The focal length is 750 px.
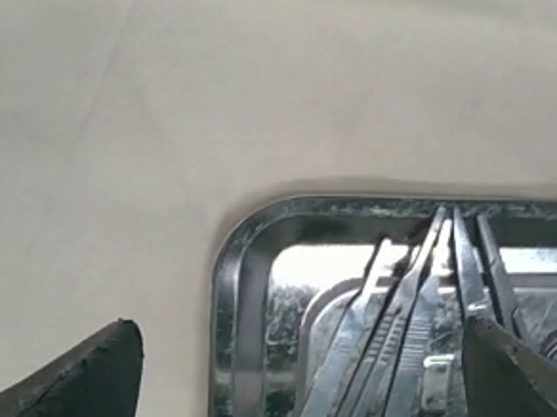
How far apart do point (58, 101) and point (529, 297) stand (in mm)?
196

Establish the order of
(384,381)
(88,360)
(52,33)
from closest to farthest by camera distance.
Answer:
(88,360), (52,33), (384,381)

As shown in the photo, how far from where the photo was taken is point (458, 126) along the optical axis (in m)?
0.274

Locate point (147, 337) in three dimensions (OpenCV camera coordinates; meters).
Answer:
(-0.049, 0.049, 0.285)

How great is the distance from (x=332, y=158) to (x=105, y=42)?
0.289 ft

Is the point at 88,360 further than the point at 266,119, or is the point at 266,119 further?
the point at 266,119

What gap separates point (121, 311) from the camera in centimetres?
28.1

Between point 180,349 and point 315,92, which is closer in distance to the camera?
point 315,92

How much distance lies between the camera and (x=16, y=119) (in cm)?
25.8

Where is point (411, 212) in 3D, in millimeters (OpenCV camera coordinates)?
(51, 1, 280)

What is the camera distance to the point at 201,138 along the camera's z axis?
10.49 inches

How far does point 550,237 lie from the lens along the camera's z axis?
29.0 centimetres

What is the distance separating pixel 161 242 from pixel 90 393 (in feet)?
0.519

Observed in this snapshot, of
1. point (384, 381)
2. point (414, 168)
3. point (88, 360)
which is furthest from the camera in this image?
point (384, 381)

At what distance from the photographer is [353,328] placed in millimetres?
293

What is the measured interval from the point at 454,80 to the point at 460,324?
99 mm

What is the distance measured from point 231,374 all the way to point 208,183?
0.075 meters

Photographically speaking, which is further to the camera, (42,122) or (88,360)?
(42,122)

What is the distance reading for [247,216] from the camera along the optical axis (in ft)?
0.905

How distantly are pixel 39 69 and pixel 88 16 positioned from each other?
0.080ft

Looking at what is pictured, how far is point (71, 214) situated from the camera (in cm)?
26.9

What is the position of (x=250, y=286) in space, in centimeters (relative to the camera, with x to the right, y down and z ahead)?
(-1.0, 2.9, 28.2)

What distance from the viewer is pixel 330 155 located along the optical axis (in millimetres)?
273
